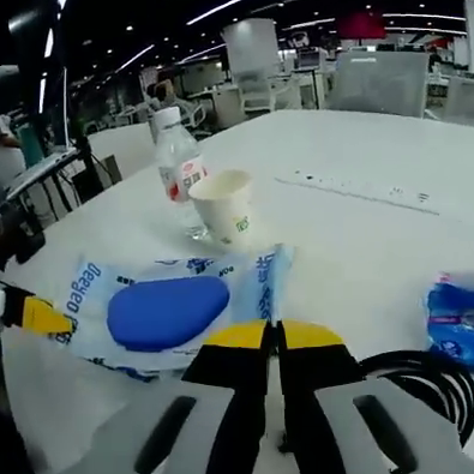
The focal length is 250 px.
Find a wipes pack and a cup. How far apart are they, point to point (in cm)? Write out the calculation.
Wipes pack: pixel (131, 313), depth ≈ 16.3 cm
Cup: pixel (227, 217), depth ≈ 28.2 cm
Difference across the image ≈ 9.2 cm
Depth difference = 28.2 - 16.3 = 11.9 cm
Straight-line distance = √(difference across the image² + depth difference²) = √(9.2² + 11.9²) = 15.0 cm
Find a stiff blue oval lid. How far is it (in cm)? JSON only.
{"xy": [155, 316], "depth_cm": 15.9}
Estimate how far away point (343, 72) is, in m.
1.04
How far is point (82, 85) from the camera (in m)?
4.20
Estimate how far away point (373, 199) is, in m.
0.37
